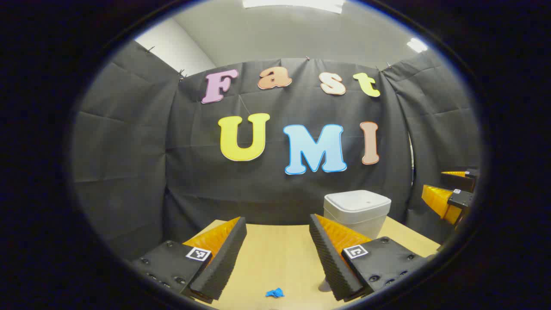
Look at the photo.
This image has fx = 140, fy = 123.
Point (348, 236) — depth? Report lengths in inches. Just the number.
3.2
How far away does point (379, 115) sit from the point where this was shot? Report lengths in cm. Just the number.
62.7
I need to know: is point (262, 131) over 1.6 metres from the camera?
No.
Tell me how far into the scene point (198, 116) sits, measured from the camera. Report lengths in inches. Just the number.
28.4
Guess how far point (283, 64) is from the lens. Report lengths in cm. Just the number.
68.9
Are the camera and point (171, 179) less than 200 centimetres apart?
Yes.
